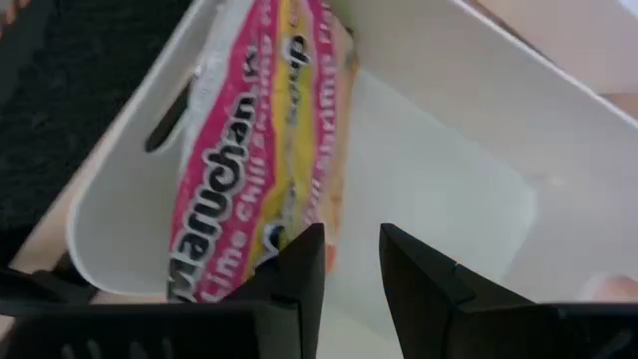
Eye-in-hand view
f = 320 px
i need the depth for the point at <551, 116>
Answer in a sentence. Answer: It's 12.8 centimetres away.
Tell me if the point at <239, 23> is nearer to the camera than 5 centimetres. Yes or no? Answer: No
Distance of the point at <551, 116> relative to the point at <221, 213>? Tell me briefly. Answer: Estimated: 13.1 centimetres.
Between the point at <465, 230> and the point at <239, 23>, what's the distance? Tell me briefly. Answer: Approximately 15.8 centimetres.
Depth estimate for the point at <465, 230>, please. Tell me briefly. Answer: About 18.5 centimetres from the camera.
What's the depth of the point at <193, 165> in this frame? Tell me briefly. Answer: Roughly 9.6 centimetres from the viewpoint.
